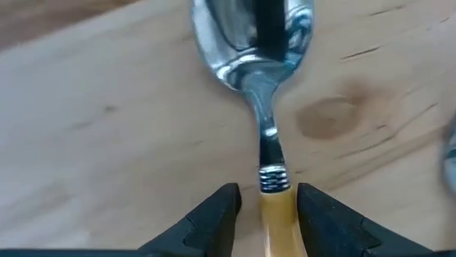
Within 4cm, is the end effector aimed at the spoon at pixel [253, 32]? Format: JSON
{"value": false}

